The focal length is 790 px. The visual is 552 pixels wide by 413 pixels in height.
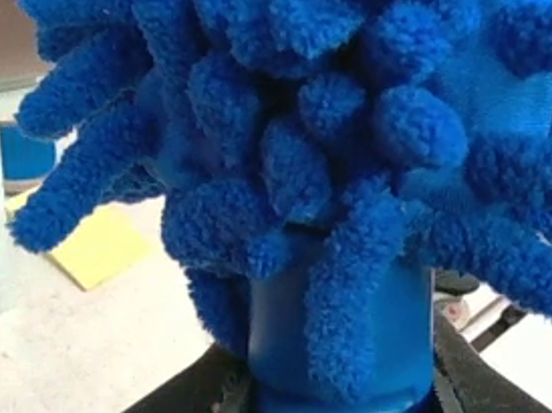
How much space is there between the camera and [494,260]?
86mm

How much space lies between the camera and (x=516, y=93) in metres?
0.09

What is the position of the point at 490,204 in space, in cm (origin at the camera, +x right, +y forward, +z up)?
(2.4, 8.7, 0.0)

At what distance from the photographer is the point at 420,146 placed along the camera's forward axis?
7.8 cm

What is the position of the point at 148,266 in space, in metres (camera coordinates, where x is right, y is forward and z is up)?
(-0.076, 0.484, -0.036)

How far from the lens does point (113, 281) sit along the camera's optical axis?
473mm

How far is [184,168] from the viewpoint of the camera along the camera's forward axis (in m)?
0.09

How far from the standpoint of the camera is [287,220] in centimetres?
8.6

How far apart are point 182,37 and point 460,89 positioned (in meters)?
0.03

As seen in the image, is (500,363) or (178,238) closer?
(178,238)

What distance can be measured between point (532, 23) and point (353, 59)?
0.02 m

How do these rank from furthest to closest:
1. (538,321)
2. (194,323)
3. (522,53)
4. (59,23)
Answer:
(538,321)
(194,323)
(59,23)
(522,53)

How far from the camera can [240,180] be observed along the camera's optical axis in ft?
0.29

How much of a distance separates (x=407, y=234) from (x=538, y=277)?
0.01 metres

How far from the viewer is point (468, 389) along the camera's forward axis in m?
0.10

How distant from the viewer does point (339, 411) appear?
0.307 ft

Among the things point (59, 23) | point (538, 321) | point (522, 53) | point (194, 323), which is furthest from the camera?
point (538, 321)

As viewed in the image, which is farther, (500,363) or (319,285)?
(500,363)

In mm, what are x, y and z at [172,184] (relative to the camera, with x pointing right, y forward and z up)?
(-12, 97, 3)

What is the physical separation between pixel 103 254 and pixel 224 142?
16.04 inches

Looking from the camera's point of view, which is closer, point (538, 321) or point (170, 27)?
point (170, 27)

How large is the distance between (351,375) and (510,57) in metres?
0.04
